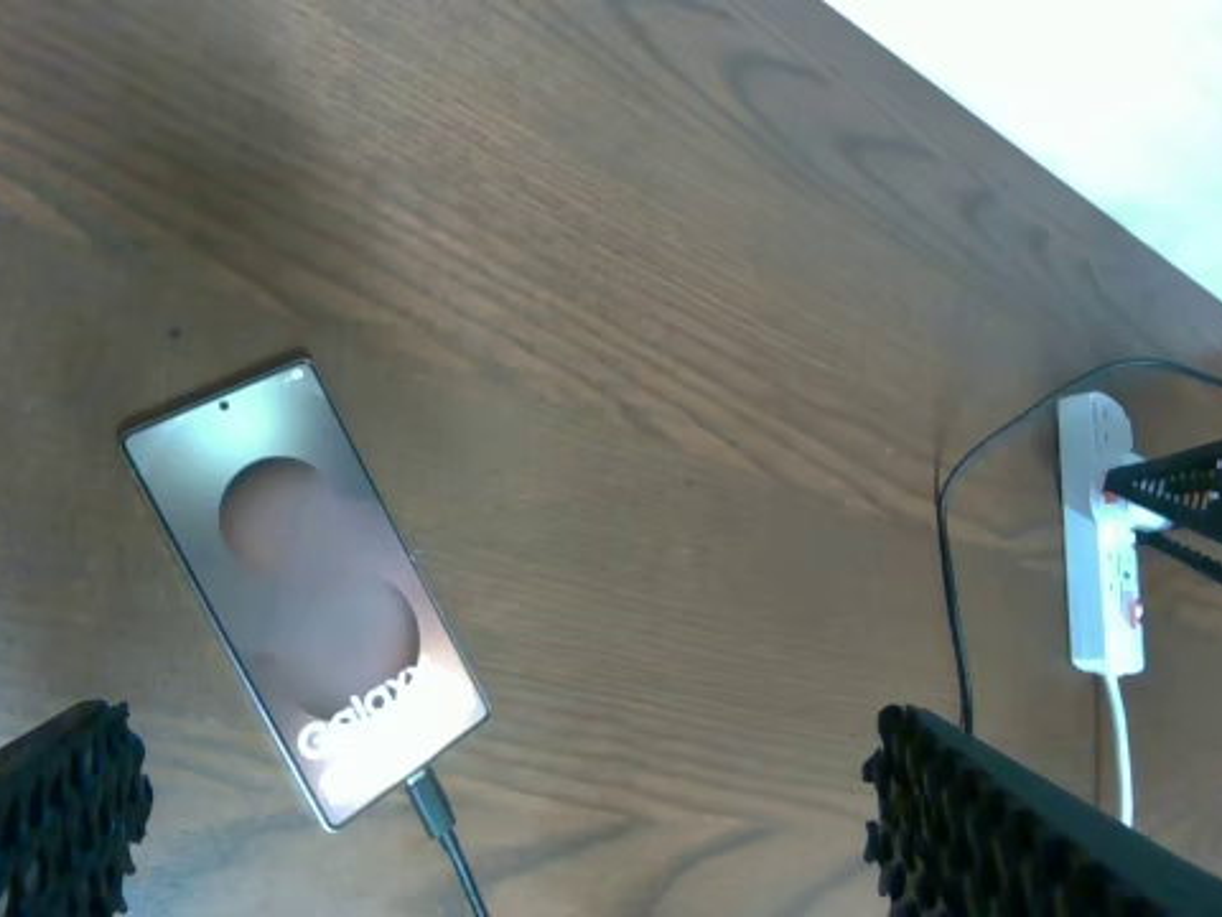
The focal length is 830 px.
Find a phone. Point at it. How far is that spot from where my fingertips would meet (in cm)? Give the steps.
Where the fingertips would meet: at (518, 753), depth ≈ 9.5 cm
Phone: at (245, 459), depth ≈ 30.4 cm
Ahead = object depth - fingertip depth = 30.4 - 9.5 = 20.9 cm
Right of the fingertips ≈ -10.2 cm
Down from the fingertips ≈ -3.4 cm
Distance = √(ahead² + right² + down²) = √(20.9² + (-10.2)² + (-3.4)²) = 23.5 cm
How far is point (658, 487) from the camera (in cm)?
41.5
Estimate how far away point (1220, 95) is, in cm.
62.0
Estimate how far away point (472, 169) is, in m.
0.391
